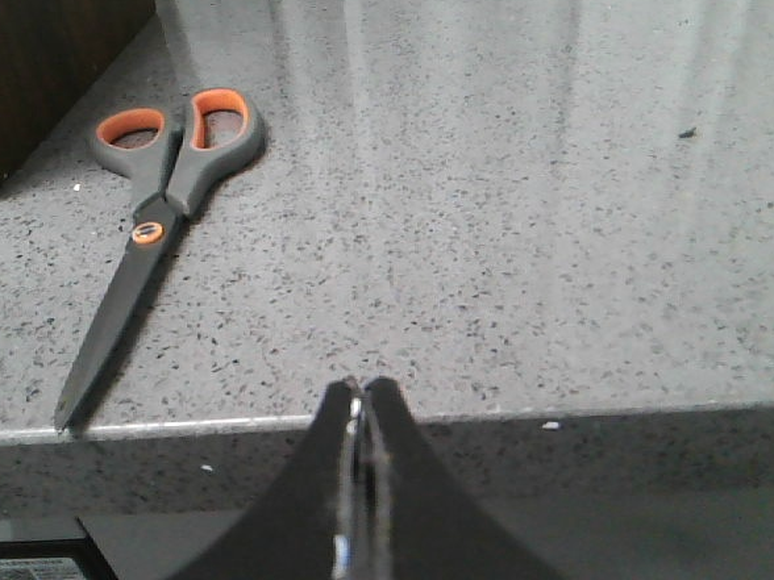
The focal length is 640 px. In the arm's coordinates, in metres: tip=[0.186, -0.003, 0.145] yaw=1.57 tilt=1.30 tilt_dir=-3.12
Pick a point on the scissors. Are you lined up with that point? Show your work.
Scissors: pixel (149, 218)
Spot straight below the gripper: (389, 544)
Gap right in the picture ≈ -0.080 m
Gap up in the picture ≈ 0.125 m
Picture right, in the arm's axes = (cos(yaw), sin(yaw)) = (cos(1.57), sin(1.57)) = (0.001, 1.000)
Picture up, in the arm's axes = (-sin(yaw), cos(yaw)) = (-1.000, 0.001)
Move = gap right × picture right + gap up × picture up = -0.080 × (0.001, 1.000) + 0.125 × (-1.000, 0.001) = (-0.125, -0.080) m
Target = tip + move = (0.186, -0.003) + (-0.125, -0.080) = (0.061, -0.083) m
Length of the move = √((-0.125)² + (-0.080)²) = 0.148 m
Lined up (within 0.02 m)? 0.148 ≥ 0.02, so no
